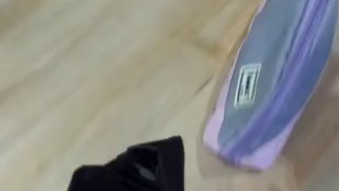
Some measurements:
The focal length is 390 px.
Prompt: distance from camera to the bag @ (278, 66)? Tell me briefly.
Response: Close to 31.7 cm.

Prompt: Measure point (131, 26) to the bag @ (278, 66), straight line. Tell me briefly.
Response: It comes to 18.6 cm.

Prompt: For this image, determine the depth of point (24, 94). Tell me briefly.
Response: About 39.3 cm.

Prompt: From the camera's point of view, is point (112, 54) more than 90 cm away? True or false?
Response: False.

